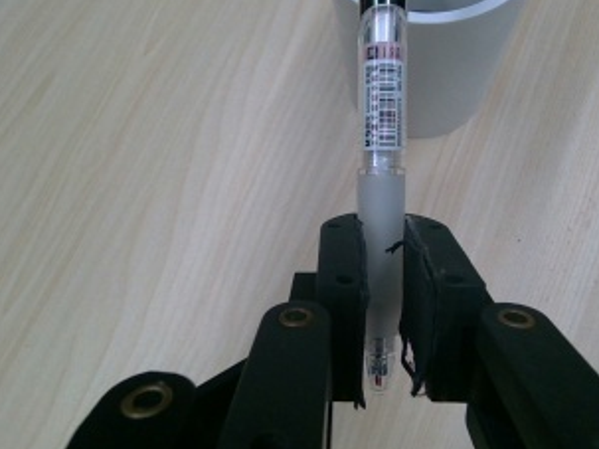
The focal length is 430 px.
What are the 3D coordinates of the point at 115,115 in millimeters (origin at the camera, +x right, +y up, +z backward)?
(-115, 69, -285)

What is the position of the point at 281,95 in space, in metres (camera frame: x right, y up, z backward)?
(-0.010, 0.078, -0.264)

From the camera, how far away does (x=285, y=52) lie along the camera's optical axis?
271 mm

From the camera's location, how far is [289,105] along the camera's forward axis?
0.261 m

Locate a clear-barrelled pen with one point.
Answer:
[380,141]

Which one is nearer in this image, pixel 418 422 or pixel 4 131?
pixel 418 422

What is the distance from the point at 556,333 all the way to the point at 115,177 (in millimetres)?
262

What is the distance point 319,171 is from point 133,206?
11.3 centimetres

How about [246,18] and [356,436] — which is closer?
[356,436]

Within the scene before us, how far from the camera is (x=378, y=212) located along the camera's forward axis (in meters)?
0.096

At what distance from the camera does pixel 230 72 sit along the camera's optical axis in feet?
0.905

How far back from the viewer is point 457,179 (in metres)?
0.228

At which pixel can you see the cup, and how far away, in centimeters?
(439, 60), 16.9 centimeters

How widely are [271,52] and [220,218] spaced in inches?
4.34

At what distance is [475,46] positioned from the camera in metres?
0.164

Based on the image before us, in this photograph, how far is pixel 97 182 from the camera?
275 mm

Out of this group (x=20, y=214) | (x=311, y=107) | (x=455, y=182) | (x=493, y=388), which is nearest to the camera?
(x=493, y=388)

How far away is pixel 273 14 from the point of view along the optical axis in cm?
28.0
